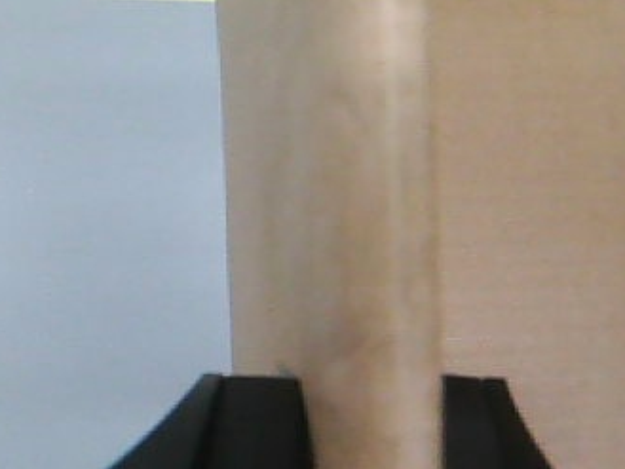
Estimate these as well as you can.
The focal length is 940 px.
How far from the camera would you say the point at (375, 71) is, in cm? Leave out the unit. 8.4
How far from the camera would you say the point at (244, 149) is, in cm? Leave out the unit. 16.7
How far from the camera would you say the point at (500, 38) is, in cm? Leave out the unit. 33.8
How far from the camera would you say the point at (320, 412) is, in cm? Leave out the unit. 9.8
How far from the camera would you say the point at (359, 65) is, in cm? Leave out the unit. 8.6
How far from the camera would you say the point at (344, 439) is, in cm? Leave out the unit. 9.1
